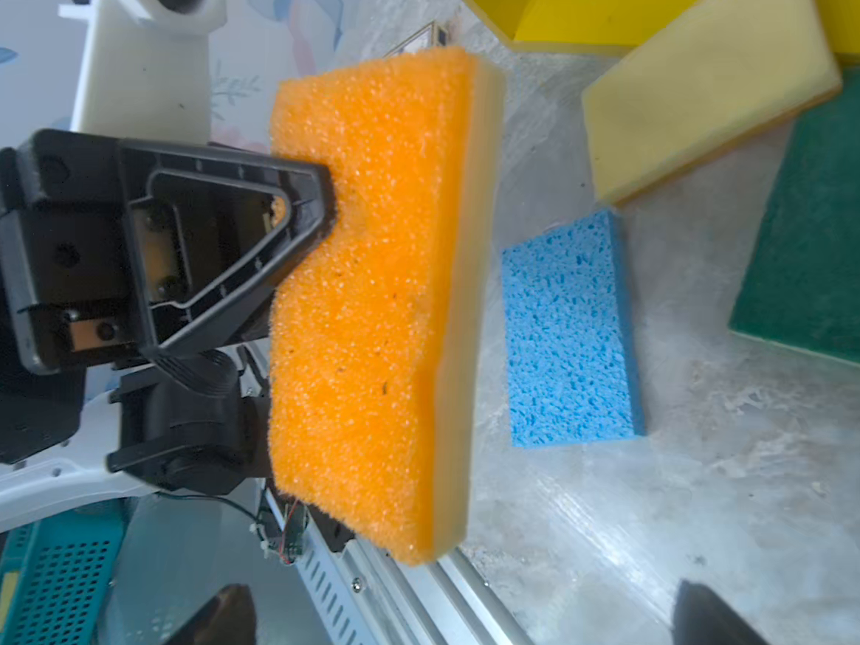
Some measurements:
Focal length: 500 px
[request] If you rotated this photo by 180 degrees, would the smooth yellow sponge seen at (739, 63) be the lower of the two, compared with the orange foam sponge seen at (375, 318)?
A) yes
B) no
[reply] A) yes
[request] Rotate the picture 90 degrees clockwise: which edge, top or bottom, is the smooth yellow sponge seen at (739, 63) now closer to?
A) bottom
B) top
[reply] A) bottom
[request] Suppose a haze effect is added that grows stronger toward the top of the picture; which of the orange foam sponge seen at (375, 318) or the smooth yellow sponge seen at (739, 63) looks hazier?
A) the smooth yellow sponge
B) the orange foam sponge
[reply] A) the smooth yellow sponge
[request] An arrow in the image starts at the smooth yellow sponge seen at (739, 63) and ends at the orange foam sponge seen at (375, 318). Ignoring vertical movement, which way does it point, left or right?
A) left
B) right
[reply] A) left
[request] If the camera may only move in a straight line, which of the orange foam sponge seen at (375, 318) or the smooth yellow sponge seen at (739, 63) is the longer trip to bump?
A) the smooth yellow sponge
B) the orange foam sponge
[reply] A) the smooth yellow sponge
